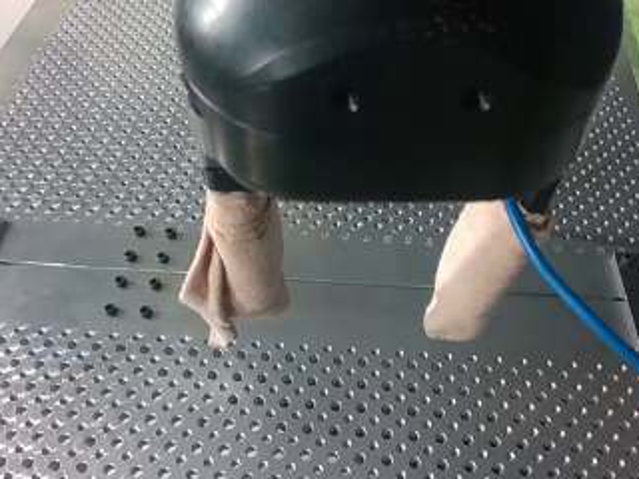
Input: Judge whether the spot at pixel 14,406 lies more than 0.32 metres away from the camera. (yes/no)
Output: yes
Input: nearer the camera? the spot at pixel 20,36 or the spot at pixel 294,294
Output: spot at pixel 294,294
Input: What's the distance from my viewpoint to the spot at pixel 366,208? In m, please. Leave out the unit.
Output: 0.607
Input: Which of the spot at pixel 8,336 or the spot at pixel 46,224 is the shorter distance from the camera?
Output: spot at pixel 8,336
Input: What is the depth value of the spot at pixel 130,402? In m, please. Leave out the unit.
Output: 0.472
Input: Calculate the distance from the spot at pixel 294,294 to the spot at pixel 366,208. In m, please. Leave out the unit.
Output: 0.126
